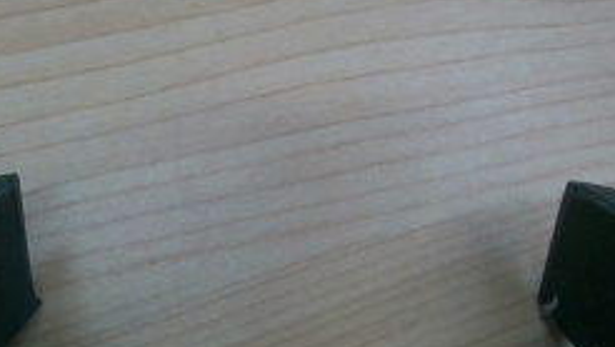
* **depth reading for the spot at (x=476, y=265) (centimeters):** 10.5
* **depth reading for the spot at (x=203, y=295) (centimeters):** 9.5
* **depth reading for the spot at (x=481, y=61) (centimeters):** 12.7
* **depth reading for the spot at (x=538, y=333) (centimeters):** 10.1
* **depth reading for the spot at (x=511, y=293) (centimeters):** 10.4
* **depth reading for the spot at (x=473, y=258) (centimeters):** 10.6
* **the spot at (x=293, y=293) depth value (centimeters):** 9.8
